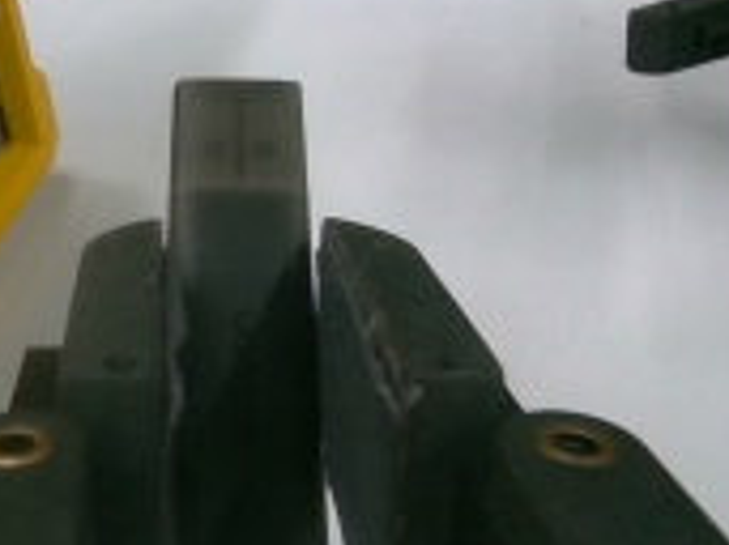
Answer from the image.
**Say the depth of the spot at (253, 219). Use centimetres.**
9.6 cm

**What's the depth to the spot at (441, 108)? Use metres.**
0.443 m

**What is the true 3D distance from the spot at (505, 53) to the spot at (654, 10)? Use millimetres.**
172 mm

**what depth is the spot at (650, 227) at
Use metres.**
0.393 m

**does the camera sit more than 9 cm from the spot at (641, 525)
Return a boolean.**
False

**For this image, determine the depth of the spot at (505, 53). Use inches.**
18.7 in

